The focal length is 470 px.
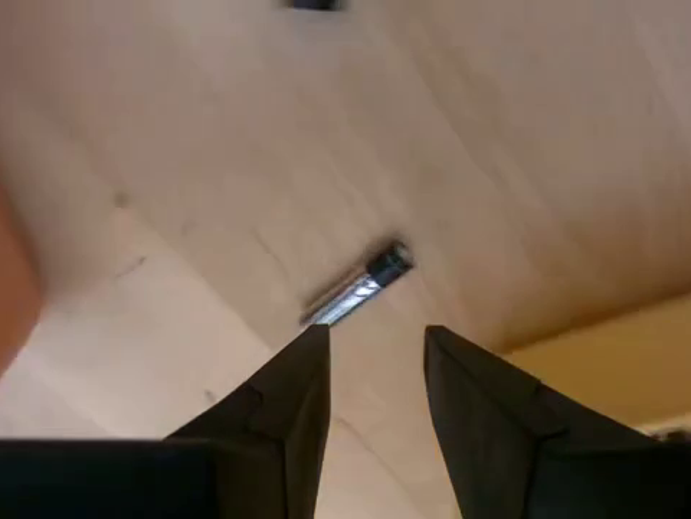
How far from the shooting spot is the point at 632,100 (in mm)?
126

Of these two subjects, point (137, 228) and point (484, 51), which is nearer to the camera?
point (484, 51)

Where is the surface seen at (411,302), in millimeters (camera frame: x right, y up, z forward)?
(23, -15, 164)

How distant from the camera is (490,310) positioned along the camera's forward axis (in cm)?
16.3

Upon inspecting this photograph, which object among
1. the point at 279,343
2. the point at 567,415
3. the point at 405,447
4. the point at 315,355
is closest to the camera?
the point at 567,415

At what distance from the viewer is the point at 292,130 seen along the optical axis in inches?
5.37

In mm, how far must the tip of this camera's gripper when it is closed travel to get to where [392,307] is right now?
56

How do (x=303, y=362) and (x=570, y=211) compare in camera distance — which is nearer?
(x=303, y=362)

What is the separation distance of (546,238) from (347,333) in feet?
0.25

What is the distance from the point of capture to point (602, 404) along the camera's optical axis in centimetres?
14.5

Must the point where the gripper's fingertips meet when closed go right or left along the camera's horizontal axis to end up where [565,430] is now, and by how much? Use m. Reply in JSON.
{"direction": "right", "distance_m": 0.018}

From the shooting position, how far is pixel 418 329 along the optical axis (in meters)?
0.17

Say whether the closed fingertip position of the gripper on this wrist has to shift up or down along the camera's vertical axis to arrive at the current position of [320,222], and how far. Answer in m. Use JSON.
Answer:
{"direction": "up", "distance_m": 0.032}

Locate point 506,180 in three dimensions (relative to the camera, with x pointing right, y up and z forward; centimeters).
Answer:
(4.8, 2.3, 14.0)

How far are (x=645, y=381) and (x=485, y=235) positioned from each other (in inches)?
2.63

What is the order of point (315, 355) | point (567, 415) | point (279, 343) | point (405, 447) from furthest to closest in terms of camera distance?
point (405, 447)
point (279, 343)
point (315, 355)
point (567, 415)

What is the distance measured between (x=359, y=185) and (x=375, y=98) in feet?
0.09

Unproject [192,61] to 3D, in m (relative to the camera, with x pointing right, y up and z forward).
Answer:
(-0.042, 0.055, 0.129)

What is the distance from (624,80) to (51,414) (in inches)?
9.91

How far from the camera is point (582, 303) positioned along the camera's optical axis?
0.522 feet

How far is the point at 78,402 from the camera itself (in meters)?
0.20

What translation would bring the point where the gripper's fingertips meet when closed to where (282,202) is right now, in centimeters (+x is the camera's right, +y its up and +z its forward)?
(-3.0, 3.8, 3.9)

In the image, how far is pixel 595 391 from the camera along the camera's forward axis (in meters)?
0.15

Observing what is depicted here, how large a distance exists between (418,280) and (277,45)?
8.5cm

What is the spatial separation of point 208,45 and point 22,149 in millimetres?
71

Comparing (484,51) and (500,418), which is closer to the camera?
(500,418)

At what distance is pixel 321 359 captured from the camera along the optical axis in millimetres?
84
